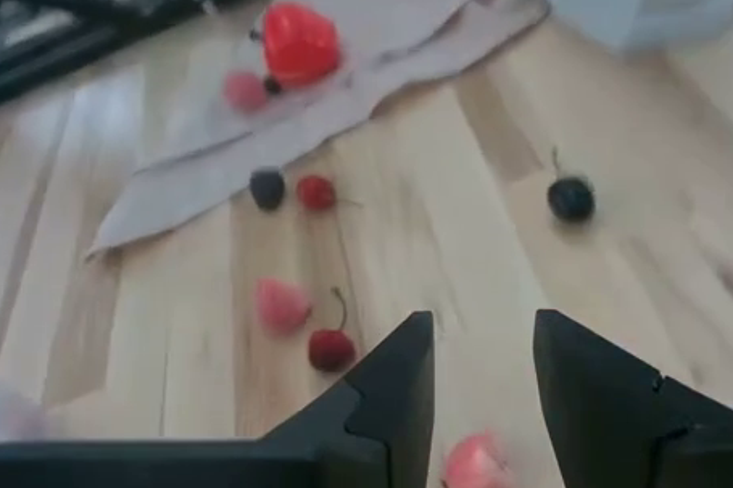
> What's the lateral misalignment of the red cherry located at (x=316, y=190) relative to the jaws in millimeters? No need to be exact. Number only. Count right as positive.
-86
> how much left or right till im lined up with the stem located at (x=339, y=293)
(Unit: millimeters) No need to be exact. Number only. Positive means right.
-66
> Is the pink fruit located at (x=477, y=477) within a radius of 89 mm around the gripper fingertips?
no
